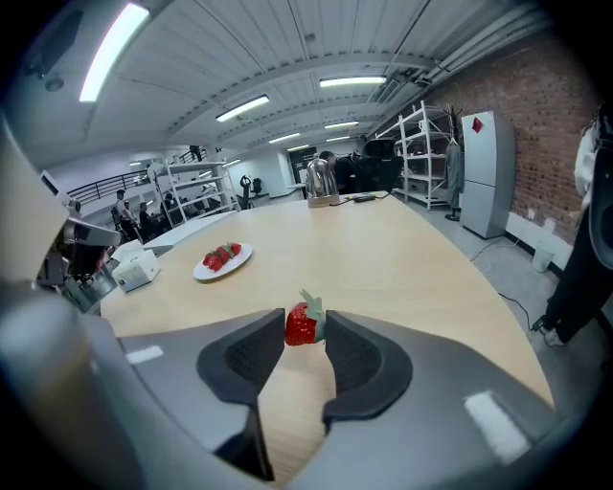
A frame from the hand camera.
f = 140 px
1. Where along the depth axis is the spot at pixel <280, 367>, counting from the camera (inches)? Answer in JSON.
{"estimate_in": 4.4}
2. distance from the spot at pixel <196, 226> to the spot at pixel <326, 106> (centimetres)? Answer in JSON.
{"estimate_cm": 439.4}
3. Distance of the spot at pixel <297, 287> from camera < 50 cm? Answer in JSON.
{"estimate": true}
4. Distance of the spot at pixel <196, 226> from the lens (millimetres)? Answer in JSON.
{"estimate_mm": 889}
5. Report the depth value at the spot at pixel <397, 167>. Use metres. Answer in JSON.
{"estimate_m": 1.083}
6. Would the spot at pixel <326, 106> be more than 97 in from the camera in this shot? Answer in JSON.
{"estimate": true}
